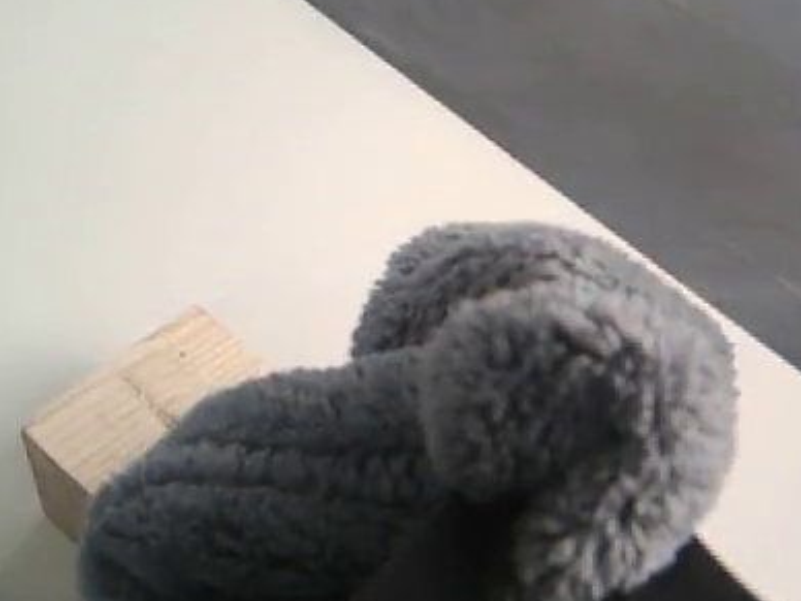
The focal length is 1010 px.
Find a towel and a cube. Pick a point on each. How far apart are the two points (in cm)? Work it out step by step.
Towel: at (504, 422), depth: about 9.6 cm
Cube: at (141, 412), depth: about 38.8 cm
Gap in the image plane: about 15.3 cm
Depth gap = 38.8 - 9.6 = 29.2 cm
Straight-line distance = sqrt(gap in the image plane^2 + depth gap^2) = sqrt(15.3^2 + 29.2^2) = 33.0 cm
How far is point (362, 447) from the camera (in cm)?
11.4
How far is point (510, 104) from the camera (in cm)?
124.3
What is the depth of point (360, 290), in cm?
55.2
